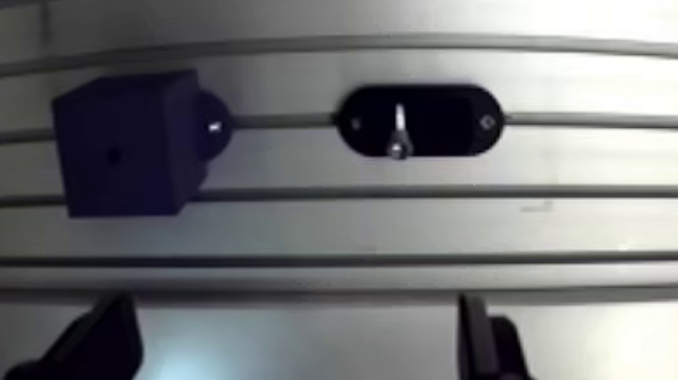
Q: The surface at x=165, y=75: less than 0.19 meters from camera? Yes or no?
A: no
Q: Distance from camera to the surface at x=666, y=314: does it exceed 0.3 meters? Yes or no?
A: yes
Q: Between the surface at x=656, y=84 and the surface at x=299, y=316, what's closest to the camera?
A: the surface at x=656, y=84
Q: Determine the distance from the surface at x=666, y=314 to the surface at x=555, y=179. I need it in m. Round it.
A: approx. 0.14 meters
